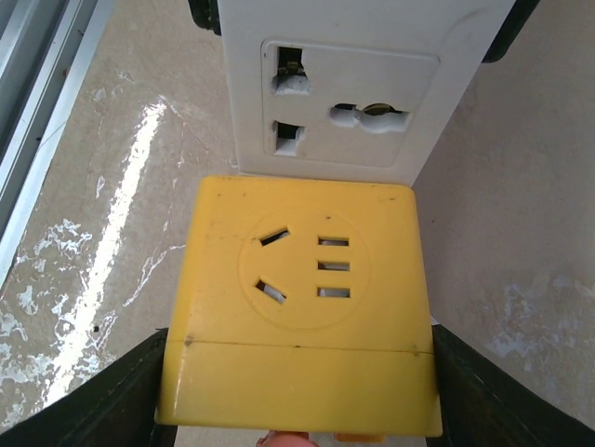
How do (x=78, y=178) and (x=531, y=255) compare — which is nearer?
(x=78, y=178)

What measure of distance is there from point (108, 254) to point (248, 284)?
14.1 cm

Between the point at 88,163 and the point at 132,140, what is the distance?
2.6cm

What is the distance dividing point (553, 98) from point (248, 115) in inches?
9.45

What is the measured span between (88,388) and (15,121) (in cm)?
21.4

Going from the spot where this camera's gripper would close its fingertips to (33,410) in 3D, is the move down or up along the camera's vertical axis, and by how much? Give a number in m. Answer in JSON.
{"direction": "down", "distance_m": 0.059}

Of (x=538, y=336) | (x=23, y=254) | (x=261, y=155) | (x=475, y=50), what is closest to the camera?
(x=475, y=50)

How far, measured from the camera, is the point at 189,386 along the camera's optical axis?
72mm

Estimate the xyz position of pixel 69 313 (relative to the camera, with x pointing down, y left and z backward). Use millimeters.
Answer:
(47, 117, -185)

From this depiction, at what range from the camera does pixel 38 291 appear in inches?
7.27

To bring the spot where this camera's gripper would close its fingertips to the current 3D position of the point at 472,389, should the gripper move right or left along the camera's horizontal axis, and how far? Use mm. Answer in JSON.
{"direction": "right", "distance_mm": 32}

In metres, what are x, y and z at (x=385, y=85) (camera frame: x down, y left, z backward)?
(-0.027, -0.018, -0.073)

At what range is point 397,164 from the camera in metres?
0.093

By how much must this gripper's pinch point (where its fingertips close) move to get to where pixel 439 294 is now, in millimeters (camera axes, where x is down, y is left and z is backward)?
(8, -80, -111)

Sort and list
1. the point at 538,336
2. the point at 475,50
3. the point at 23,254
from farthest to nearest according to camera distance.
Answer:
1. the point at 538,336
2. the point at 23,254
3. the point at 475,50

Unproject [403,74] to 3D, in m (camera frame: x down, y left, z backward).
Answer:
(-0.029, -0.021, -0.071)

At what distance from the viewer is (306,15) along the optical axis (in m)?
0.062

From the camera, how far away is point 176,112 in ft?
0.676

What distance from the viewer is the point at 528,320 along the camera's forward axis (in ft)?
0.689

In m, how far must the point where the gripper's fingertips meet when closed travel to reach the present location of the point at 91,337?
0.140

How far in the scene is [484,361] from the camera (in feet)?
0.242

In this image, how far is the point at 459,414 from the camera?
0.248 feet

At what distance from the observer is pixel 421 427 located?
7.0 cm

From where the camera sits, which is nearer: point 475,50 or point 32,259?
point 475,50

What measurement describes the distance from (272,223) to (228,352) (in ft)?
0.104

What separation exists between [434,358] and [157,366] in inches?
2.40
